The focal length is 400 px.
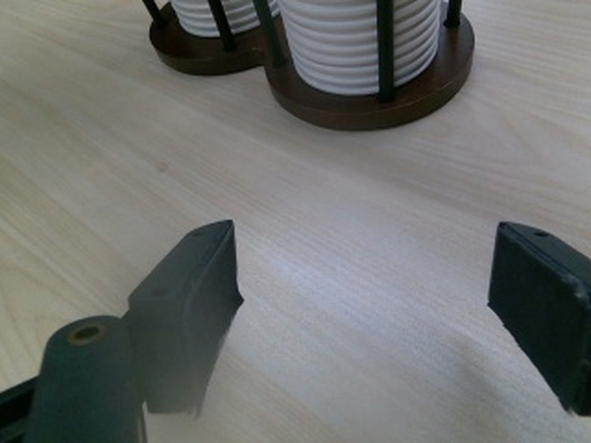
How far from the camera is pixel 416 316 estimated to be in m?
0.13

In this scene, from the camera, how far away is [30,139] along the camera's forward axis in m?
0.24

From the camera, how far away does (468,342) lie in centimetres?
12.3

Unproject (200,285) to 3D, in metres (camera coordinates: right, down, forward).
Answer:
(-0.017, 0.012, 0.076)

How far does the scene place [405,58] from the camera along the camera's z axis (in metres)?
0.17

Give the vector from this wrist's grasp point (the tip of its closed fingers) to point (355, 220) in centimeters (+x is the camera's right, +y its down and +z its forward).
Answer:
(0.6, -0.7, 4.8)

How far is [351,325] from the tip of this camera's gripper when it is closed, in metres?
0.04

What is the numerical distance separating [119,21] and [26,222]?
0.18 metres

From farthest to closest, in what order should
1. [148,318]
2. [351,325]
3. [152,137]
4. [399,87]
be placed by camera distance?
[152,137]
[399,87]
[351,325]
[148,318]

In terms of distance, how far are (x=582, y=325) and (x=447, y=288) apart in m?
0.07

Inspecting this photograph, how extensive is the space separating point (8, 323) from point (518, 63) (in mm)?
253

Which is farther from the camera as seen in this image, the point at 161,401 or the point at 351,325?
the point at 351,325

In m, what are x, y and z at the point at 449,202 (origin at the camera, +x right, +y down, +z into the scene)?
(0.061, -0.008, 0.154)

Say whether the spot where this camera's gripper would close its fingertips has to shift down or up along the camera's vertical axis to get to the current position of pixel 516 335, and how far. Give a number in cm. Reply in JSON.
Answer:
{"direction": "down", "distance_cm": 1.9}

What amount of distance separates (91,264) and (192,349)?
0.12 m

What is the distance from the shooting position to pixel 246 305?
14.9cm

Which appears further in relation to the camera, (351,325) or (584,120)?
(584,120)

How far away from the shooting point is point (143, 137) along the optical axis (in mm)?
218

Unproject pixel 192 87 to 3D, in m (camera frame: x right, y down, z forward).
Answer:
(-0.058, -0.077, 0.235)

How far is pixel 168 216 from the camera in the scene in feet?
0.60

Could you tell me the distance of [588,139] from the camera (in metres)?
0.15

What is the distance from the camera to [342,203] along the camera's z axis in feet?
0.54

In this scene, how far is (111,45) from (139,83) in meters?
0.06

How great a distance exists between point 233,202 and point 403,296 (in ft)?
0.28

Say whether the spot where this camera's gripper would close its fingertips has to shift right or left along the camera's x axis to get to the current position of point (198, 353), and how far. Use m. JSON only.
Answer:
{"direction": "left", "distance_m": 0.036}

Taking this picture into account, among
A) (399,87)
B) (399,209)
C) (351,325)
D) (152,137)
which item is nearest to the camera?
(351,325)
